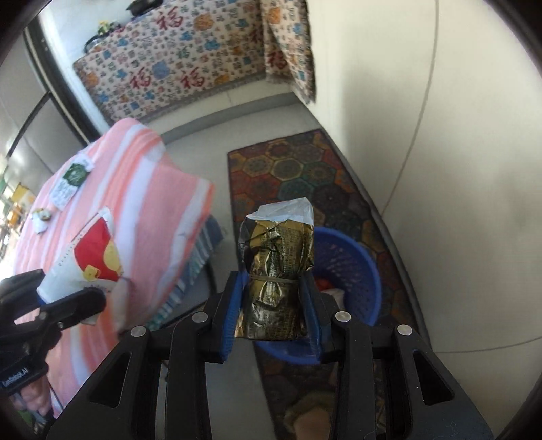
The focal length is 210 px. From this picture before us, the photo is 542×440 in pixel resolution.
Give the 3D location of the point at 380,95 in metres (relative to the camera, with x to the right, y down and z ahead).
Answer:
(0.241, -0.279, 0.341)

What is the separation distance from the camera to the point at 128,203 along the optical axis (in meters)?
0.227

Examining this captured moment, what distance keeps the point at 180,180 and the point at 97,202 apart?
146 millimetres

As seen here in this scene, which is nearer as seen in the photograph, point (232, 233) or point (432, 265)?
point (432, 265)

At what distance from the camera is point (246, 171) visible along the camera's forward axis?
854 mm

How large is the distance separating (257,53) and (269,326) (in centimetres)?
107.9

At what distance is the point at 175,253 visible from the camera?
294mm

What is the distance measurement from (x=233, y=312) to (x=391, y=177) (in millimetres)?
485

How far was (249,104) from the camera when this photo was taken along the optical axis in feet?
3.304

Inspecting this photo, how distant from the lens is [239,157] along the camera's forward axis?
908 mm

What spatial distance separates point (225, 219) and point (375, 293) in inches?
22.58

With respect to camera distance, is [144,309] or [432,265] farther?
[432,265]

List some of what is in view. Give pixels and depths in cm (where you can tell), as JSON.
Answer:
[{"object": "patterned rug", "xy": [304, 176], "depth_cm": 79.0}, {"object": "green-labelled wrapper", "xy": [69, 184]}, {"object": "blue basket", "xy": [348, 257], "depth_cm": 40.1}]

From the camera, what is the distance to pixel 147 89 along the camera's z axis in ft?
2.433

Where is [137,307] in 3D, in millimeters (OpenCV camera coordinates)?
(-164, 104, 208)

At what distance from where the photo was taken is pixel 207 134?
1.060 metres

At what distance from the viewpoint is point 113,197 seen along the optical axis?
232mm

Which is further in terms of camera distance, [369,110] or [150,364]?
[369,110]
